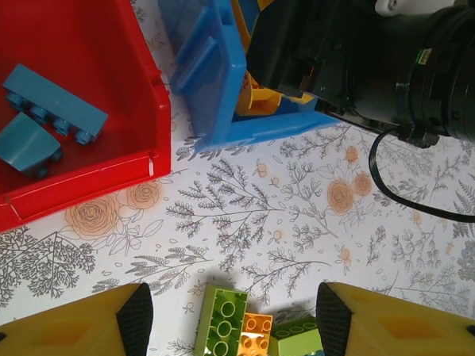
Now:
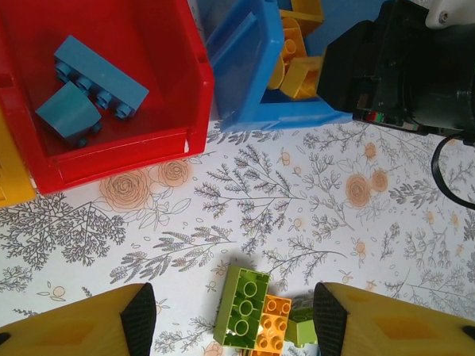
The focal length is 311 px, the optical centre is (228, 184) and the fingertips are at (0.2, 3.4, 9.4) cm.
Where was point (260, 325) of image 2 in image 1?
[240, 345]
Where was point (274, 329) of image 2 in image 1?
[255, 348]
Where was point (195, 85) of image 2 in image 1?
[152, 108]
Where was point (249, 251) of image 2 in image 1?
[227, 268]
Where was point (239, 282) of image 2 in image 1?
[215, 303]
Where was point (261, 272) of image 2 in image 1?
[240, 289]
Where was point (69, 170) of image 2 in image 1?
[25, 205]
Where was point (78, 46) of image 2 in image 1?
[28, 74]
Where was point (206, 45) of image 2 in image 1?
[173, 63]
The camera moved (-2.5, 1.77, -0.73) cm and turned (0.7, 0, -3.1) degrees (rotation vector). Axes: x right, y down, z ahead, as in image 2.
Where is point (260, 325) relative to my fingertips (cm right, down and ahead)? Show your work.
Same point in image 1: (240, 345)
Lens distortion: small
With the camera's turn undone = (240, 345) rotated by (-0.7, 0, 3.1) degrees = (231, 350)
Parallax in x = 231 − 260 = -29 px
Pixels from centre = 231 − 228 = 3 px
Depth = (focal length × move right − pixels from centre × move ahead) ÷ parallax = (311 × (-2.5) − 3 × (-0.73)) ÷ (-29) = (-777.5 − (-2.19)) ÷ (-29) = -775.31 ÷ (-29) = 26.7 cm
Right of the camera ≈ 2.8 cm
Down from the camera ≈ 12.3 cm
Offset = (right, down, depth) − fingertips = (2.8, 12.3, 26.7) − (0.2, 3.4, 9.4) = (2.6, 8.9, 17.3) cm
Between the fingers? no
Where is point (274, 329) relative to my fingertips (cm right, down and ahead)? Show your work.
Same point in image 1: (255, 348)
Lens distortion: small
With the camera's turn undone = (255, 348) rotated by (-0.7, 0, 3.1) degrees = (246, 354)
Parallax in x = 246 − 274 = -28 px
Pixels from centre = 246 − 228 = 18 px
Depth = (focal length × move right − pixels from centre × move ahead) ÷ parallax = (311 × (-2.5) − 18 × (-0.73)) ÷ (-28) = (-777.5 − (-13.14)) ÷ (-28) = -764.36 ÷ (-28) = 27.3 cm
Right of the camera ≈ 4.1 cm
Down from the camera ≈ 12.9 cm
Offset = (right, down, depth) − fingertips = (4.1, 12.9, 27.3) − (0.2, 3.4, 9.4) = (3.9, 9.5, 17.9) cm
Between the fingers? no
